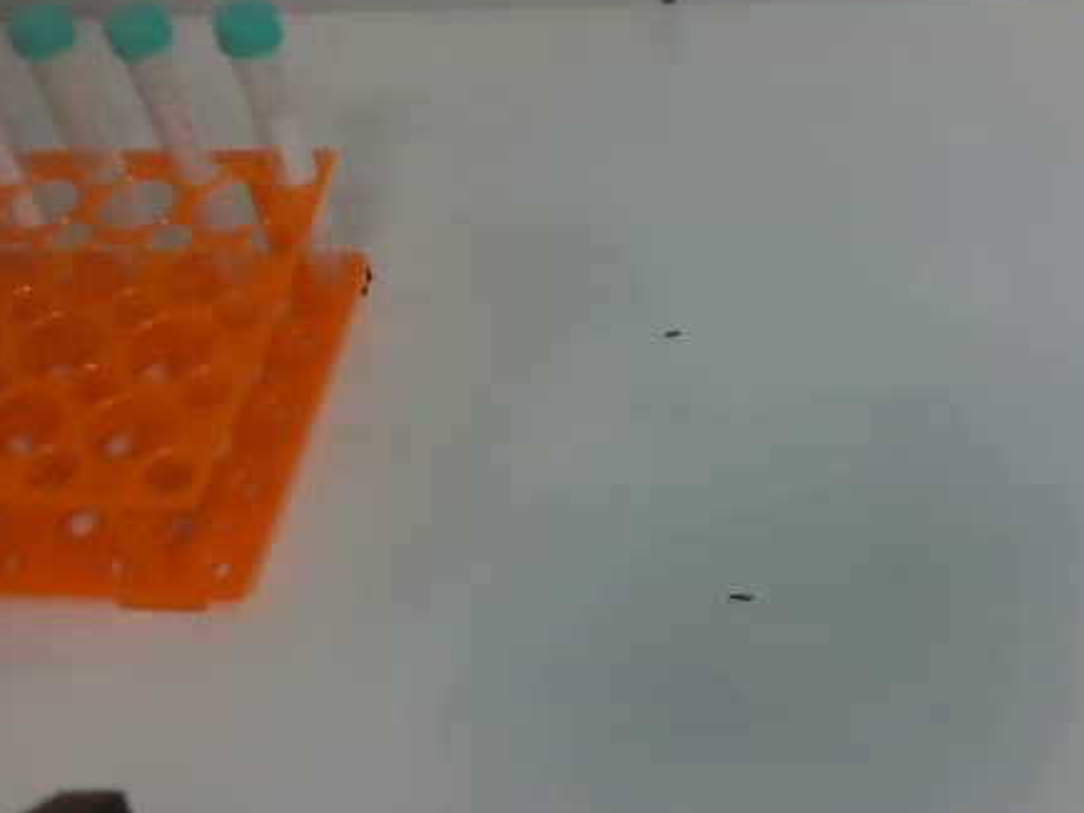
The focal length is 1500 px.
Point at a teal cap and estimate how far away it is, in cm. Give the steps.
Pixel: (135, 28)
Edge pixels: (108, 42), (168, 17)
Apparent span = sqrt((168 - 108)**2 + (42 - 17)**2) = 65 px
Real span ~ 2.2 cm
Distance = focal length * real span / apparent span = 1500 * 2.2 / 65 = 50.8 cm
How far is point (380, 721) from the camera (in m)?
0.453
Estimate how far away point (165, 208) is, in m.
0.566
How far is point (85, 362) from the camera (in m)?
0.499
